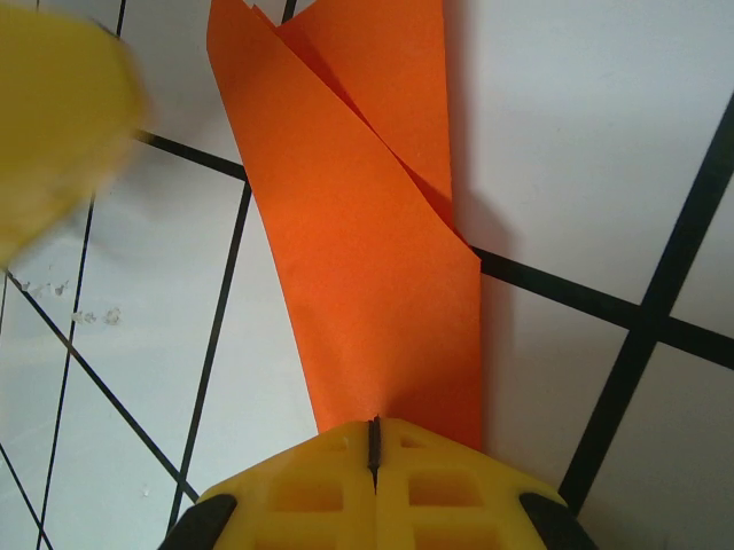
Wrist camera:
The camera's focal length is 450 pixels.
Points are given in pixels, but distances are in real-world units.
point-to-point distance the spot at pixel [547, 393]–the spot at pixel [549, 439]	0.008m.
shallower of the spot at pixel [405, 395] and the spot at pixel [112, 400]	The spot at pixel [405, 395].
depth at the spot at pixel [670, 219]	0.066m.
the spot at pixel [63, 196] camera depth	0.077m.
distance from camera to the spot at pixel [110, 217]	0.177m.
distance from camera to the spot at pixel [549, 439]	0.076m.
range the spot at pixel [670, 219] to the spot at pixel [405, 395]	0.054m.
